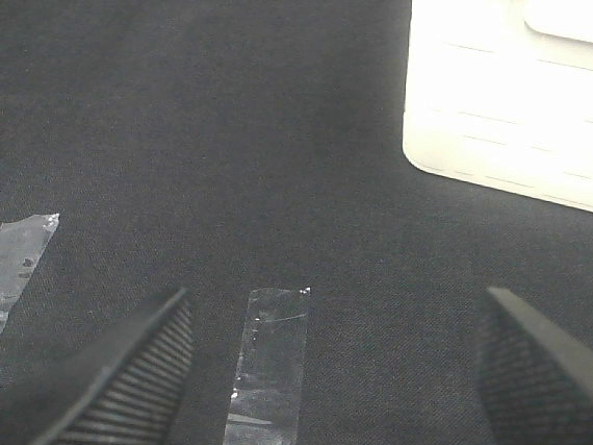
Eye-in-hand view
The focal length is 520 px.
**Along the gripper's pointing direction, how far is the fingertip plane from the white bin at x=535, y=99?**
The fingertips would draw level with the white bin after a forward move of 24.5 centimeters.

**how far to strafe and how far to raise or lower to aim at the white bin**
To face the white bin head-on, the hand should translate 14.1 centimeters to the right and 0.4 centimeters up.

